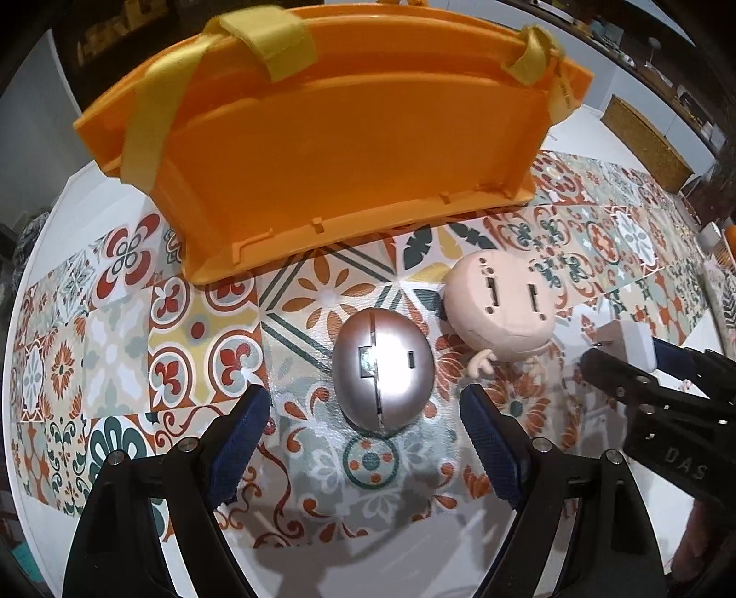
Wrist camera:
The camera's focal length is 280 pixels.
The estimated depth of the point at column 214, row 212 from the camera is 0.135 m.
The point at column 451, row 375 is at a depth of 0.156 m.
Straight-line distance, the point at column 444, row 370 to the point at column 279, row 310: 0.106 m.
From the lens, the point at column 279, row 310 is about 0.172 m away.
